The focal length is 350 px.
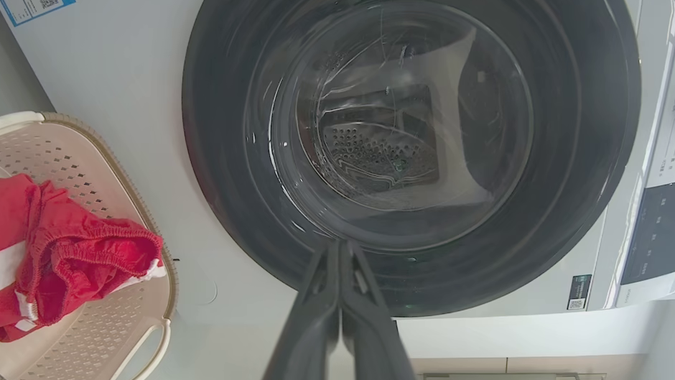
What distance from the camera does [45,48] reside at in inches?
15.06

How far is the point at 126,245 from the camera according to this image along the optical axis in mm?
345

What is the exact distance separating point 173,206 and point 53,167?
14.3 cm

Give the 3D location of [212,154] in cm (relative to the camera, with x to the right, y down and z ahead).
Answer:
(-13.7, -3.8, 38.9)

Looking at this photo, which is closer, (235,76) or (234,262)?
(235,76)

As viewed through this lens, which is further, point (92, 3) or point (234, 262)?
point (234, 262)

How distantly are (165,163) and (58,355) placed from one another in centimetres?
24.2

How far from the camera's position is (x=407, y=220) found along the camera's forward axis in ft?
1.518

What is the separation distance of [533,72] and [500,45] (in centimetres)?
4.1

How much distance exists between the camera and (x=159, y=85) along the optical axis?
39.1 cm

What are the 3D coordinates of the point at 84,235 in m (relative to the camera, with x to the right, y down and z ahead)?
(-0.238, 0.044, 0.326)

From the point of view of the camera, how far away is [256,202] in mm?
419

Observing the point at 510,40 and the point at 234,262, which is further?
the point at 234,262

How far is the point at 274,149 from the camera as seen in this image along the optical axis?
0.433m

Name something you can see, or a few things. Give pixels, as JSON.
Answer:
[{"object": "bare steel drum", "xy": [376, 144]}]

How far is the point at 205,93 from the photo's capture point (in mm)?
363

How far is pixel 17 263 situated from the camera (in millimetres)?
305

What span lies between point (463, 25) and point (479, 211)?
0.209m
